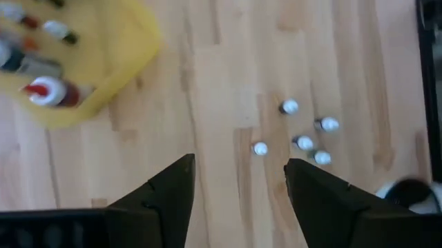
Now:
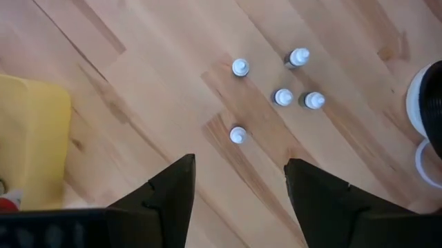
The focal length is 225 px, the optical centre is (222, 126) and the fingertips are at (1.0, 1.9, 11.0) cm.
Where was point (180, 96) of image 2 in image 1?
[234, 99]
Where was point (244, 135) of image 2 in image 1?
[267, 150]
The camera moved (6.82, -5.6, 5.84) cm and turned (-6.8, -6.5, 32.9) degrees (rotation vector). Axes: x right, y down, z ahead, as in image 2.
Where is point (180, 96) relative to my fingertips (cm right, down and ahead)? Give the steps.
Same point in image 1: (234, 99)
Lens distortion: small
Without the rotation = (234, 99) rotated by (6.8, 6.5, -32.9) degrees = (234, 63)
Shift in x = 234 - 180 = 54 px
Pixels from centre = 234 - 222 = 12 px
Depth = (focal length · move right - pixels from centre · move ahead) / shift = (225 · 6.82 - 12 · 5.84) / 54 = (1534.5 - 70.08) / 54 = 1464.42 / 54 = 27.1 cm
Right of the camera = (x - centre x) · depth / focal length = (180 - 222) · 27.1 / 225 = -5.1 cm
Down from the camera = (y - centre y) · depth / focal length = (96 - 126) · 27.1 / 225 = -3.6 cm
Offset = (right, down, depth) - fingertips = (-5.1, -3.6, 27.1) - (1.0, 1.9, 11.0) = (-6.1, -5.5, 16.1) cm
If I closed now, would that point be between the fingertips? no
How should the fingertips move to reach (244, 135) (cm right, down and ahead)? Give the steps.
Same point in image 1: (267, 150)
Lens distortion: small
Without the rotation = (267, 150) rotated by (6.8, 6.5, -32.9) degrees = (292, 88)
Shift in x = 292 - 244 = 48 px
Pixels from centre = 292 - 222 = 70 px
Depth = (focal length · move right - pixels from centre · move ahead) / shift = (225 · 6.82 - 70 · 5.84) / 48 = (1534.5 - 408.8) / 48 = 1125.7 / 48 = 23.5 cm
Right of the camera = (x - centre x) · depth / focal length = (244 - 222) · 23.5 / 225 = 2.3 cm
Down from the camera = (y - centre y) · depth / focal length = (135 - 126) · 23.5 / 225 = 0.9 cm
Offset = (right, down, depth) - fingertips = (2.3, 0.9, 23.5) - (1.0, 1.9, 11.0) = (1.3, -1.0, 12.5) cm
If I closed now, would that point be between the fingertips? no
